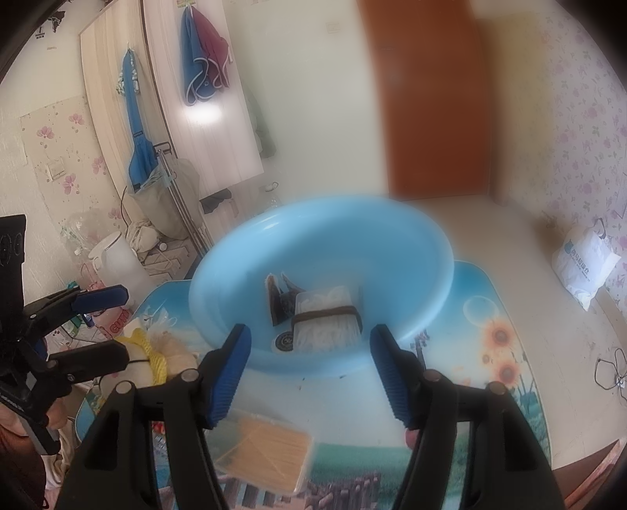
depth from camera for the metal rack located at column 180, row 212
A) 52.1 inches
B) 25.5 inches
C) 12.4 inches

B

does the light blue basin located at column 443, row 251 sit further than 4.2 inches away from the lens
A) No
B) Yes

B

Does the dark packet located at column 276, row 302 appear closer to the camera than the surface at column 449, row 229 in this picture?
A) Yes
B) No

A

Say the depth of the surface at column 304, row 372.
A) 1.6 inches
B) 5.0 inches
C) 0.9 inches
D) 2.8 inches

B

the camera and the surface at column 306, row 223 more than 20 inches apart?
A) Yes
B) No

B

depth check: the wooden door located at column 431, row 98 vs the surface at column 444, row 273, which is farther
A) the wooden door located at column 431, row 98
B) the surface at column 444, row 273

A

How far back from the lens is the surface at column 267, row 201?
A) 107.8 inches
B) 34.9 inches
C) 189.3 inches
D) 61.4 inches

D

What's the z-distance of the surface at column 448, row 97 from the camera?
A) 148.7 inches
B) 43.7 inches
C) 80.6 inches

B

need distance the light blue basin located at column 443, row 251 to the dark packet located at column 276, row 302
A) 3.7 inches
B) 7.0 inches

B

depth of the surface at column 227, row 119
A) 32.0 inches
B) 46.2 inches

A

